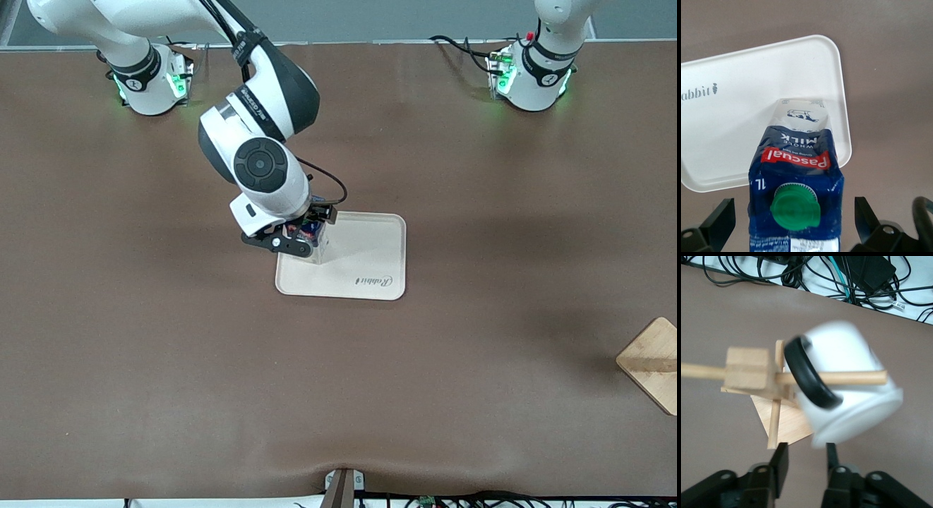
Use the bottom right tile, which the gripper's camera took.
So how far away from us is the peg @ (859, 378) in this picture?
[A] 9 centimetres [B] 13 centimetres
B

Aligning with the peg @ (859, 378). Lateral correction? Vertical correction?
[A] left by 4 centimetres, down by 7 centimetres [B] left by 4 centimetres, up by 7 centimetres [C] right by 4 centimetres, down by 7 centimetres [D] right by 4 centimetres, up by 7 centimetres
D

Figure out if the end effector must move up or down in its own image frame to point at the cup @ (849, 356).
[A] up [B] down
A

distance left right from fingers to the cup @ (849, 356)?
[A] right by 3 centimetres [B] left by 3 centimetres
A

